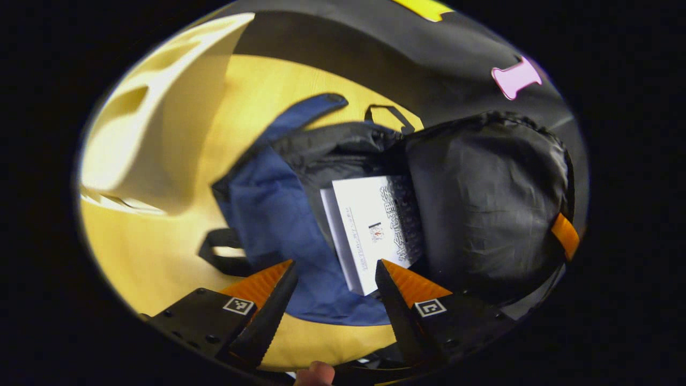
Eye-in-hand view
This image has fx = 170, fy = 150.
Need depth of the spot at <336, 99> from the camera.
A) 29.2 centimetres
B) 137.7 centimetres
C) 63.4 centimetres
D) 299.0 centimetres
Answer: A) 29.2 centimetres
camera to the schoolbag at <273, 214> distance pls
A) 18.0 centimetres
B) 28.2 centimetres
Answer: A) 18.0 centimetres
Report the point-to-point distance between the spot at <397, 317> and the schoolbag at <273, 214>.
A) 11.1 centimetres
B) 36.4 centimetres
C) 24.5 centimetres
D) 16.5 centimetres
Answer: D) 16.5 centimetres
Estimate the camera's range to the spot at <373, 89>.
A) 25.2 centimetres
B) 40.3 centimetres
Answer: B) 40.3 centimetres
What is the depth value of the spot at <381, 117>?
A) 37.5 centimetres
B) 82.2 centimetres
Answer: A) 37.5 centimetres
